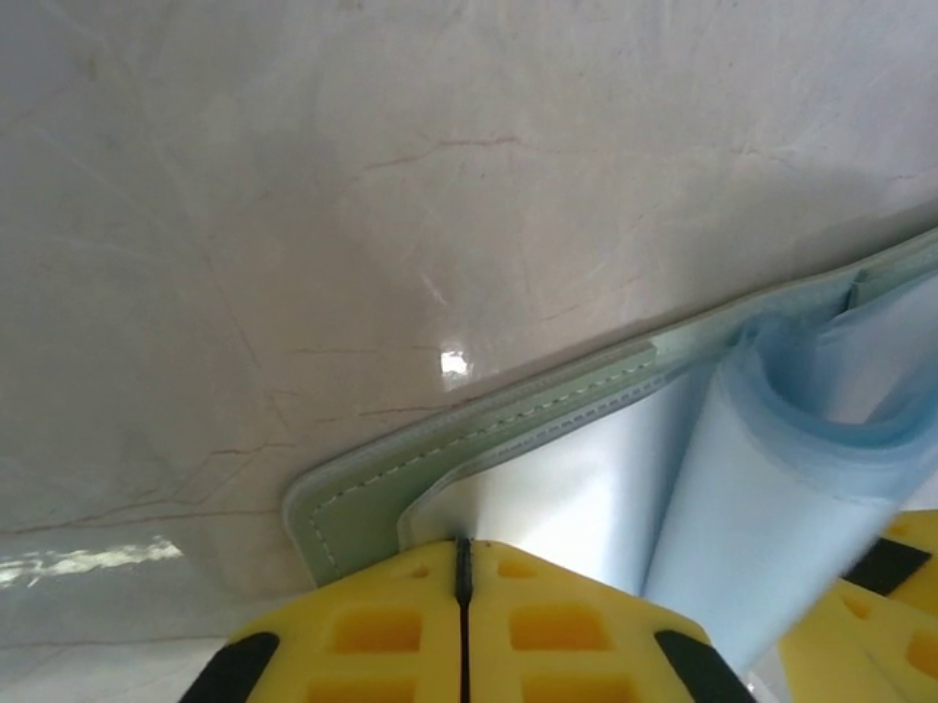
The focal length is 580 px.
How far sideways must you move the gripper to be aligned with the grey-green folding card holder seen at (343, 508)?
1.7 centimetres to the left
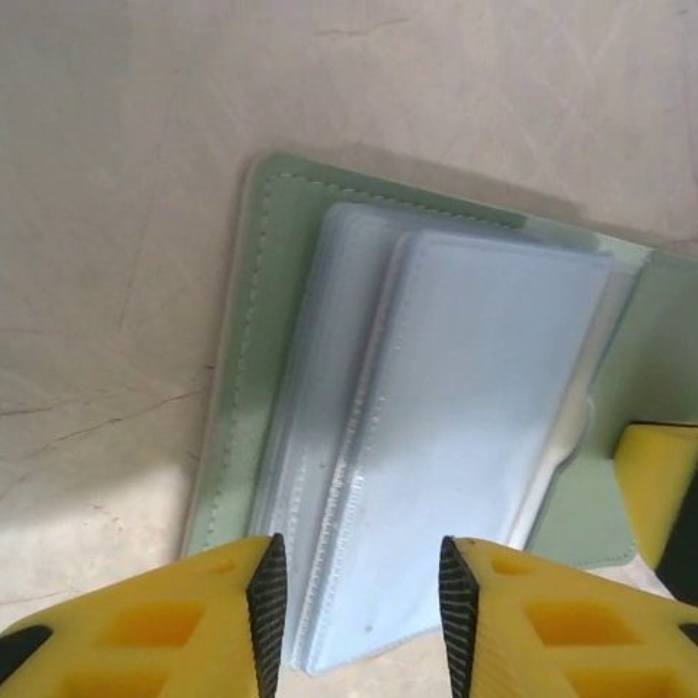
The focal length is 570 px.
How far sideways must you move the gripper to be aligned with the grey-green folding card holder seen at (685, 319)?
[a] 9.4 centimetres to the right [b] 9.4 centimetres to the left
a
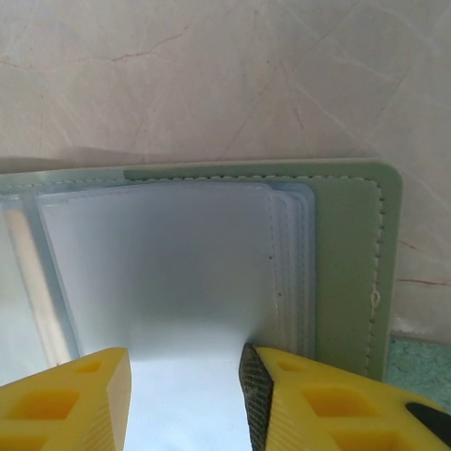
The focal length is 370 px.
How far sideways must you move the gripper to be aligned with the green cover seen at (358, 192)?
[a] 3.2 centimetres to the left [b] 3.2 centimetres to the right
b
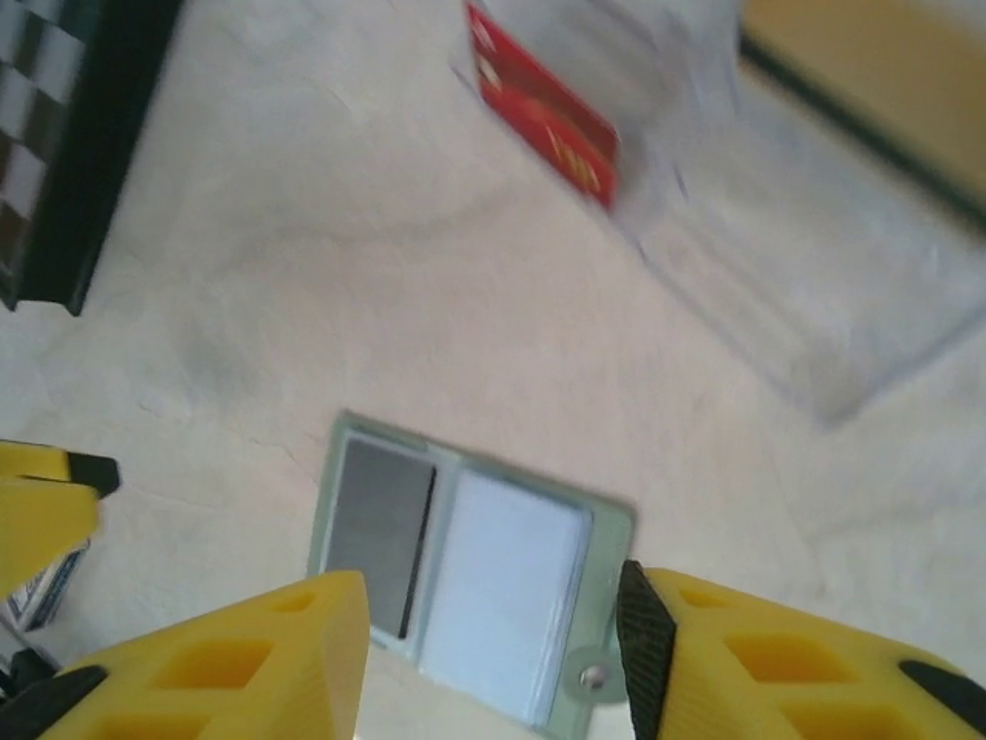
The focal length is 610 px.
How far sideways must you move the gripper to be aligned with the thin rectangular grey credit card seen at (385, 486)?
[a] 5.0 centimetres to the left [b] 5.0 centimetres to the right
a
